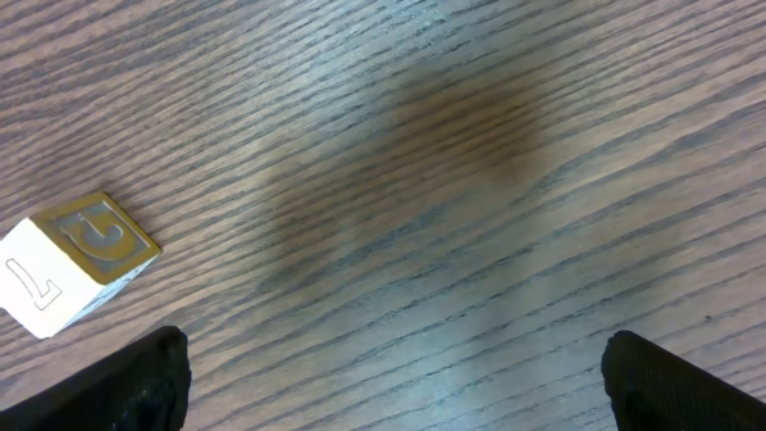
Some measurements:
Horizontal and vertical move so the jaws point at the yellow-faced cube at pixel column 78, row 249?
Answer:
4.2 inches to the left / 0.0 inches up
